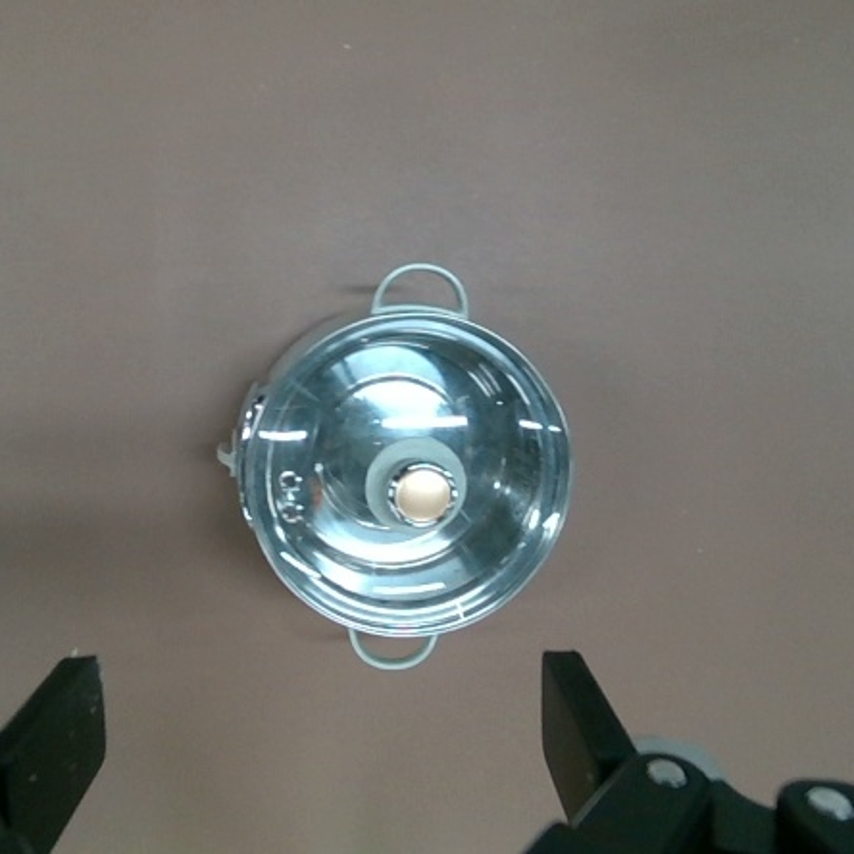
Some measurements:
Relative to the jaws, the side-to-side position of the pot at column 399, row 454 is 1.3 inches to the right.
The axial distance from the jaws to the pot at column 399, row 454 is 13.7 inches.
